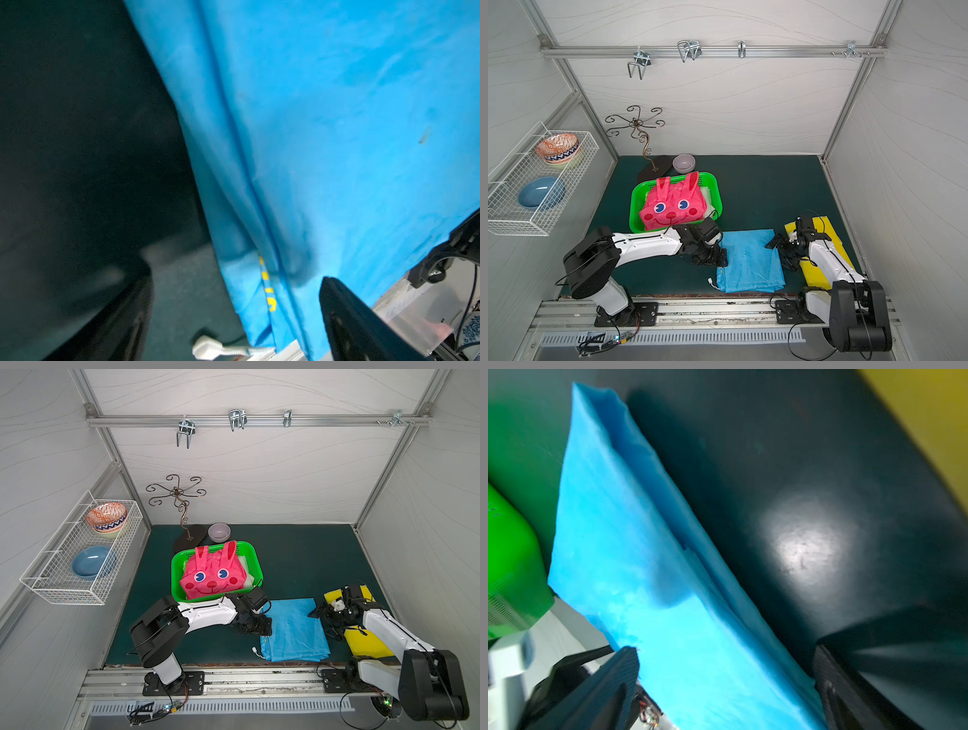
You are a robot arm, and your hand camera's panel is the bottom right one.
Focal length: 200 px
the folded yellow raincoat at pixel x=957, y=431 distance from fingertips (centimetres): 10.1
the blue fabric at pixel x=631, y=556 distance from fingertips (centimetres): 6.6
